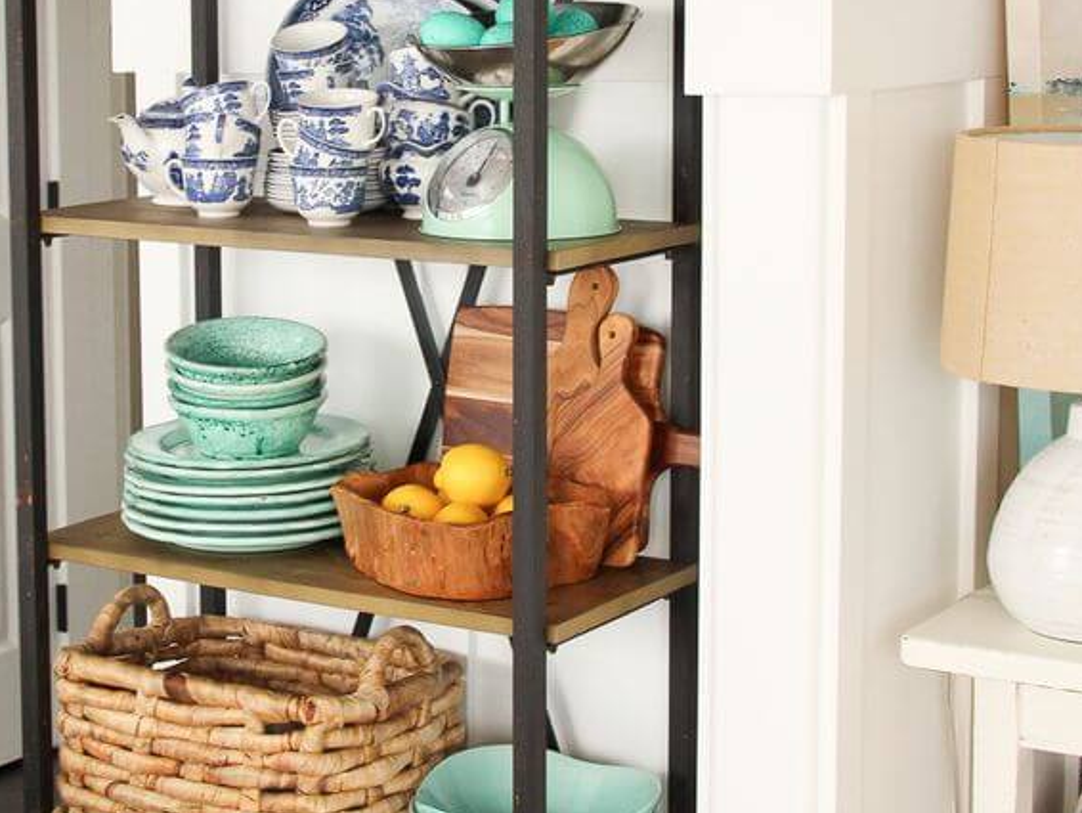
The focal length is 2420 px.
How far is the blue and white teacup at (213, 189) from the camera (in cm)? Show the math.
Endpoints: (171, 188), (257, 188)
True span ≈ 9.1 cm
Span in the image = 257 − 171 = 86 px
Distance = focal length × true span ÷ span in the image = 2420 × 9.1 ÷ 86 = 256.1 cm
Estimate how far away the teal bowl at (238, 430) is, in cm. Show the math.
Endpoints: (176, 416), (319, 413)
True span ≈ 15.4 cm
Span in the image = √((319 − 176)² + (416 − 413)²) = 143 px
Distance = focal length × true span ÷ span in the image = 2420 × 15.4 ÷ 143 = 260.6 cm
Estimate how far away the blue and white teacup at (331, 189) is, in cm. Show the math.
Endpoints: (291, 175), (371, 175)
True span ≈ 8.3 cm
Span in the image = 371 − 291 = 80 px
Distance = focal length × true span ÷ span in the image = 2420 × 8.3 ÷ 80 = 251.1 cm
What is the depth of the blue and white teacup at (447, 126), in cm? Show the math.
Endpoints: (386, 115), (497, 117)
True span ≈ 11.6 cm
Span in the image = √((497 − 386)² + (117 − 115)²) = 111 px
Distance = focal length × true span ÷ span in the image = 2420 × 11.6 ÷ 111 = 252.9 cm
